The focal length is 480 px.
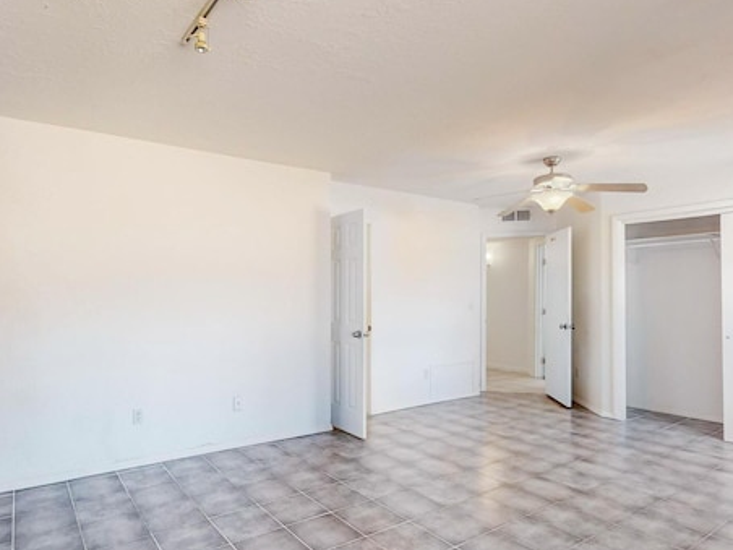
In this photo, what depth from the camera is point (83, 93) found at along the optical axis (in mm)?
2781

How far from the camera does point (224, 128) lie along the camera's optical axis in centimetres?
340

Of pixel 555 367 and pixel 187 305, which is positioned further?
pixel 555 367

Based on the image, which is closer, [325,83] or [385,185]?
[325,83]

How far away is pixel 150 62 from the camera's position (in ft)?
8.02

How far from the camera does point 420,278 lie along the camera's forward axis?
5774 mm

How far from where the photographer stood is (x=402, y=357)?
5558 millimetres

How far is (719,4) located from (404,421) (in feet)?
13.3

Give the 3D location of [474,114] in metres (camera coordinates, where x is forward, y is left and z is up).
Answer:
(3.22, -0.69, 1.03)

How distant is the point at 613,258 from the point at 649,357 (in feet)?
4.48

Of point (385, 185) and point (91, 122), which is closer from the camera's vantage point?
point (91, 122)

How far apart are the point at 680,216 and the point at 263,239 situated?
3.97 metres

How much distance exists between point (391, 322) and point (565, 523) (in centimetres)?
295

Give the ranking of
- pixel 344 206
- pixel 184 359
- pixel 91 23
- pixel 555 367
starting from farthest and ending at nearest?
pixel 555 367, pixel 344 206, pixel 184 359, pixel 91 23

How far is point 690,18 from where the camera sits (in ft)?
7.17

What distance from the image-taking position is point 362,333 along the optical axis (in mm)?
4333

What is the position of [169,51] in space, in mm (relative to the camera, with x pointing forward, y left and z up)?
(2333, 961, 1082)

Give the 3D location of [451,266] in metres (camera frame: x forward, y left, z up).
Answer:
(6.11, -1.05, 0.09)

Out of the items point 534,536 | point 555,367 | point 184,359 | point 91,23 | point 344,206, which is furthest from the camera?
point 555,367

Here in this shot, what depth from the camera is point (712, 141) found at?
3814 mm

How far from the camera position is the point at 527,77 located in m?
2.70

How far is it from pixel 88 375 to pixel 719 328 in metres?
5.98

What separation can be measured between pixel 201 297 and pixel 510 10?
9.61ft
